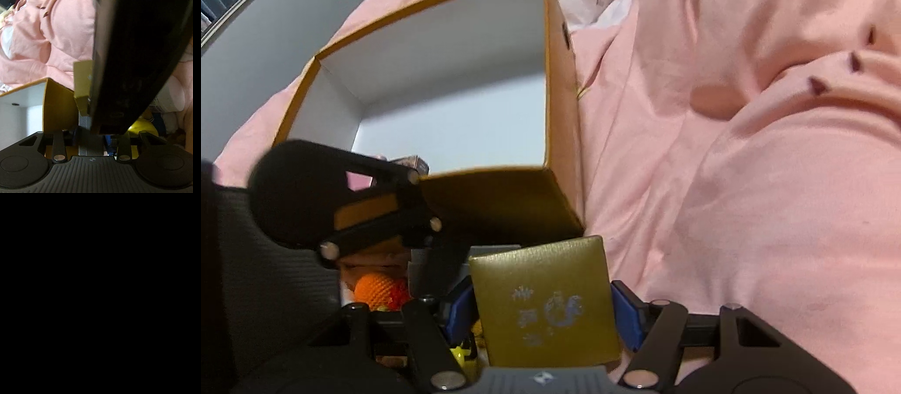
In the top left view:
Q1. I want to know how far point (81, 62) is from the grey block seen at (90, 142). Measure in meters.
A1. ~0.099 m

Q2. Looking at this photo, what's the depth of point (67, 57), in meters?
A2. I'd say 0.199 m.

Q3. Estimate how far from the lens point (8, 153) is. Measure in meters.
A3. Roughly 0.048 m from the viewpoint.

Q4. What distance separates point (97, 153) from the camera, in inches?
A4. 4.9 in.

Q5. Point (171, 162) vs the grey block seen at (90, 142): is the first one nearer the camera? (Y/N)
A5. Y.

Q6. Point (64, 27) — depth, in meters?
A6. The depth is 0.146 m.

